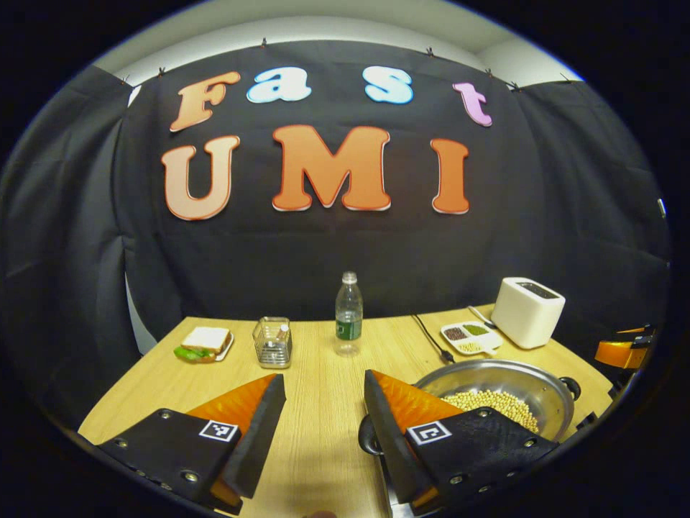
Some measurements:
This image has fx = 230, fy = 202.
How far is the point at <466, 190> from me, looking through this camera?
68.6cm
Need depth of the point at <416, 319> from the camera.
63.2cm
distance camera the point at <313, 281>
78.6cm
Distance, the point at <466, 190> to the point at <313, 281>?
65.0cm
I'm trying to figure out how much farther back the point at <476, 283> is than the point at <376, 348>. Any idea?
29.0cm
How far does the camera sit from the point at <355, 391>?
35.6cm
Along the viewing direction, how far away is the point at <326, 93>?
55.0cm
